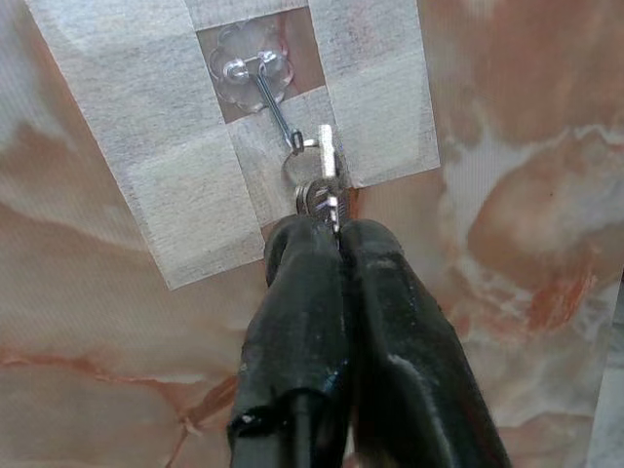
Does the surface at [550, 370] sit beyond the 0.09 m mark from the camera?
Yes
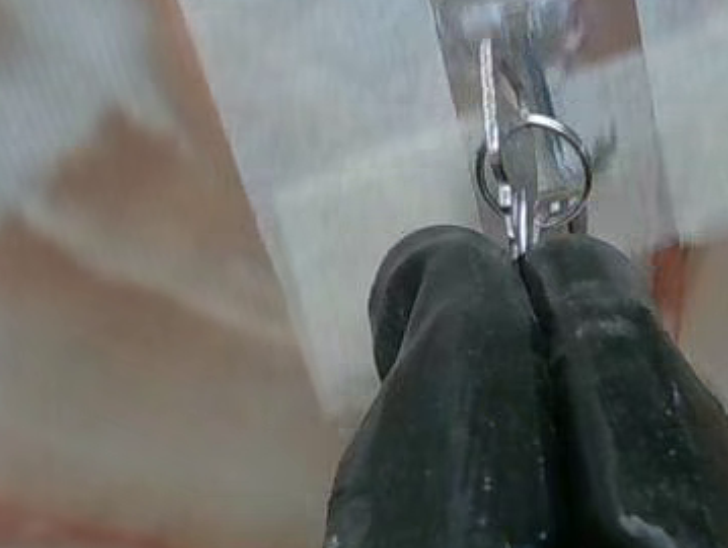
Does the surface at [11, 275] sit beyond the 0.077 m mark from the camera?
Yes
